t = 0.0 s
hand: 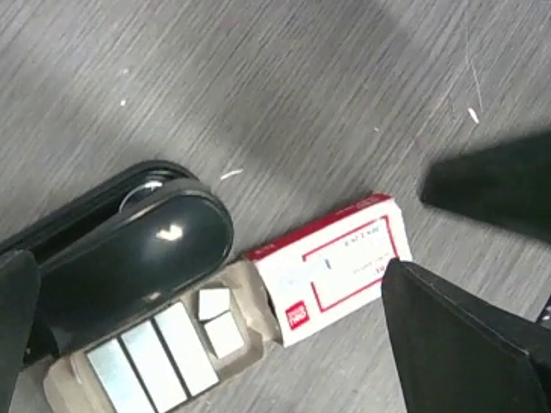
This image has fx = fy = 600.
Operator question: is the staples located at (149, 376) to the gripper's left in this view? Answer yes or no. yes
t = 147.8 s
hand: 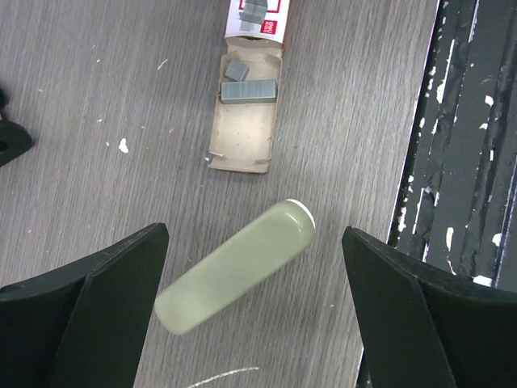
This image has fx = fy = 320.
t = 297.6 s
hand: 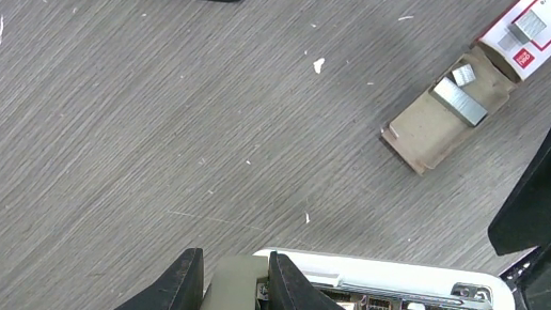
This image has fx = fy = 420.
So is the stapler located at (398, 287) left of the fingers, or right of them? right
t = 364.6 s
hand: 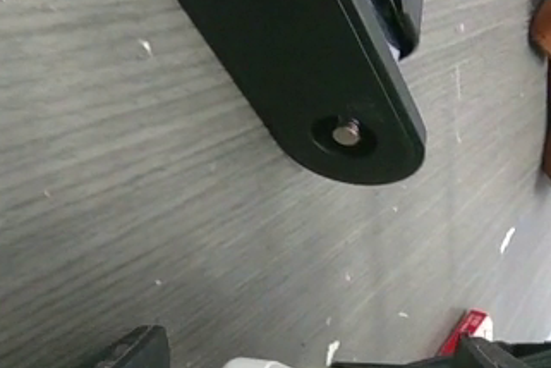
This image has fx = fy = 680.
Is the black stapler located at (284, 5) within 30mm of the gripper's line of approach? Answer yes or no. no
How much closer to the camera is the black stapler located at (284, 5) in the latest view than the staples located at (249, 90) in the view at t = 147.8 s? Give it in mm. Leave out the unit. 63
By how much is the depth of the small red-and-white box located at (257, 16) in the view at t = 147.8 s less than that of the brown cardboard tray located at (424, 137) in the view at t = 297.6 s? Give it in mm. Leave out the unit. 81
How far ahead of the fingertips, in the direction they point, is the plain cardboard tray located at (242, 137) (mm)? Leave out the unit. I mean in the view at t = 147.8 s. 84
